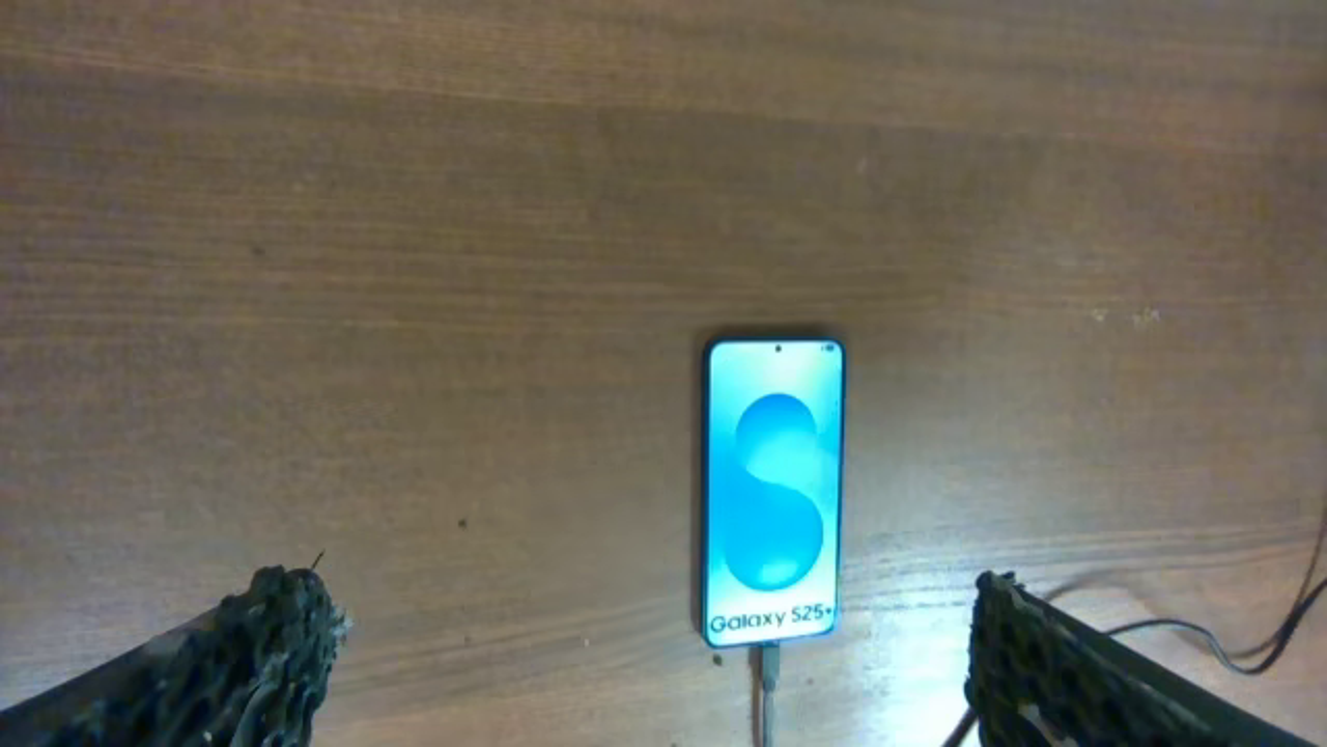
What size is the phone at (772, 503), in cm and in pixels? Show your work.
True size ≈ 15.6 cm
Edge pixels: (771, 640), (775, 342)
Apparent size = √((775 - 771)² + (640 - 342)²) = 298 px
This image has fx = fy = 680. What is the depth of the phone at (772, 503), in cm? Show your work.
Depth = focal length × true size / apparent size = 680 × 15.6 / 298 = 35.6 cm
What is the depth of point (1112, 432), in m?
0.415
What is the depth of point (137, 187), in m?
0.264
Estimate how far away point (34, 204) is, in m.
0.255
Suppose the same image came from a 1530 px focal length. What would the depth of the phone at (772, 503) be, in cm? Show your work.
Depth = focal length × true size / apparent size = 1530 × 15.6 / 298 = 80.1 cm
